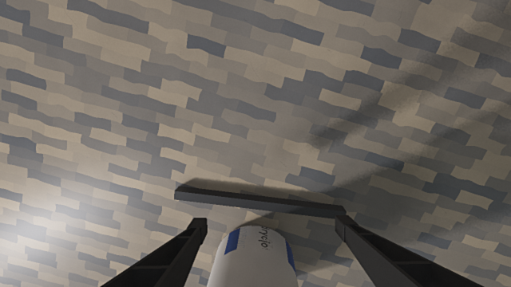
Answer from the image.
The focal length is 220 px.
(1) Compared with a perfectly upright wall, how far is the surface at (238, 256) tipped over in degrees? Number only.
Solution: 0
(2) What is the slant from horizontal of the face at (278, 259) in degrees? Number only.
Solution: 90
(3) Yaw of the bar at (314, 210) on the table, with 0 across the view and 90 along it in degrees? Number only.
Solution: 6
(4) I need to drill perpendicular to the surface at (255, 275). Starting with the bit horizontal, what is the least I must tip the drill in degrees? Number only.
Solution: 0
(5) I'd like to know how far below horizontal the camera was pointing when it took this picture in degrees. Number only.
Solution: 76
